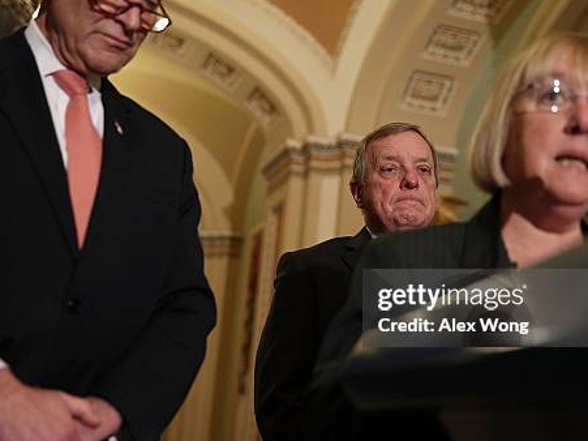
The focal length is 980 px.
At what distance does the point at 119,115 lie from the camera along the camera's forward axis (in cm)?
189

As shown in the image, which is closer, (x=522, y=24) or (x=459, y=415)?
(x=459, y=415)

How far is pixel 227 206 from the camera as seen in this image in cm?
1416

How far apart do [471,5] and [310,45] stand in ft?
5.80

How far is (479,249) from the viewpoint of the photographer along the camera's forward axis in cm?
143

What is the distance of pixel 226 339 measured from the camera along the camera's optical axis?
1335 centimetres

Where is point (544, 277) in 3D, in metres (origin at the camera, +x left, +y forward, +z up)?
(-0.32, 1.26, -0.07)

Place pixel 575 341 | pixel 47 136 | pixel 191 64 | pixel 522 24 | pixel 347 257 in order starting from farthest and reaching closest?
pixel 191 64 > pixel 522 24 > pixel 347 257 > pixel 47 136 > pixel 575 341

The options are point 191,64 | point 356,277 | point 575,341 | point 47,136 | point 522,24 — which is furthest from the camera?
point 191,64

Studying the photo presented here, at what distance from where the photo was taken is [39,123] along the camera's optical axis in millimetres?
1719

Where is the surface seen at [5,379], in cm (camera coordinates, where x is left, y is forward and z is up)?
(45, 152, -25)

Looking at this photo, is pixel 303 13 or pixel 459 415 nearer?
pixel 459 415

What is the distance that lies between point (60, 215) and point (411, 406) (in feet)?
2.41

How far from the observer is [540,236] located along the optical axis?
141 cm

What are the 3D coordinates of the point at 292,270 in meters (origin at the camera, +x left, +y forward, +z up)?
(0.00, 2.10, -0.11)

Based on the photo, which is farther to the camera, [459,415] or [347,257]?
[347,257]

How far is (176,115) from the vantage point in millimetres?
13266

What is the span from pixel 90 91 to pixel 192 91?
440 inches

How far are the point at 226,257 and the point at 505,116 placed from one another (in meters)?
12.7

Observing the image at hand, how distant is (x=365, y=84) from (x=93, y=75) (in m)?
8.08

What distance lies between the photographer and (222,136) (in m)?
13.6

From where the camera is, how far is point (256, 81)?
10.5m

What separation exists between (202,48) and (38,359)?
9177 mm
